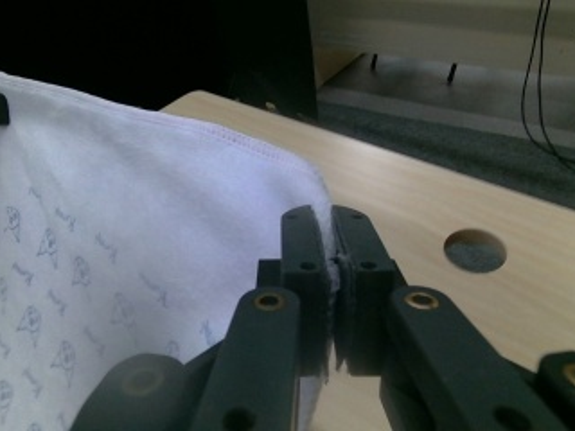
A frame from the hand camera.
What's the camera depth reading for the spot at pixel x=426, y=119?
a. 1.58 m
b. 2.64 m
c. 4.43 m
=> a
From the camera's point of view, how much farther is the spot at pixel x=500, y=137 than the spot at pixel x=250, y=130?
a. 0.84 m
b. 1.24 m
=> a
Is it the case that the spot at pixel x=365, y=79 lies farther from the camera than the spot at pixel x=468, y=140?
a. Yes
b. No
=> a
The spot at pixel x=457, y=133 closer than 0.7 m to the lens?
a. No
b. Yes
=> a
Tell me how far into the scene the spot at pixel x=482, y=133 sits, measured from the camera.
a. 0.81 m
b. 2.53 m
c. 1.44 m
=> c
